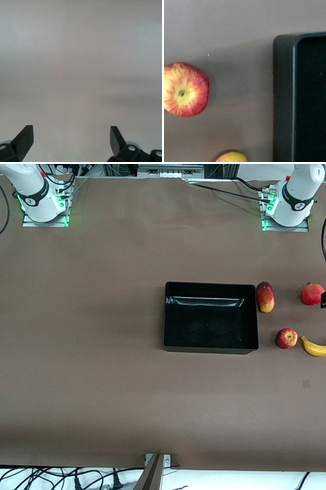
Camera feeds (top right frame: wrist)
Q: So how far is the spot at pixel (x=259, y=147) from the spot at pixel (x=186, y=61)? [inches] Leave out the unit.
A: 7
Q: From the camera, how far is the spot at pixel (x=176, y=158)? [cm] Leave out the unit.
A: 47
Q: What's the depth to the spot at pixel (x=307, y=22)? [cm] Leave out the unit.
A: 47
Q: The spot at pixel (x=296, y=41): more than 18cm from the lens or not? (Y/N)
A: Y
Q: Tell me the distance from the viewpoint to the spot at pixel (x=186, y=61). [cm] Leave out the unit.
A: 44
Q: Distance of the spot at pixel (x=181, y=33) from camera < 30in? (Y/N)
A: Y
